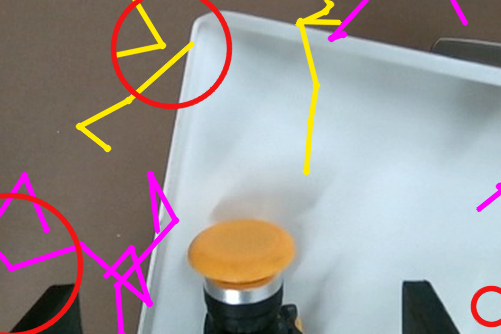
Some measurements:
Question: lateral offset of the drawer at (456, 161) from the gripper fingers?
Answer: Right 83 mm.

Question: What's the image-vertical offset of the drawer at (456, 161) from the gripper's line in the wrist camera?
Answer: Up 26 mm.

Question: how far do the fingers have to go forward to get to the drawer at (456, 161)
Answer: About 57 mm.

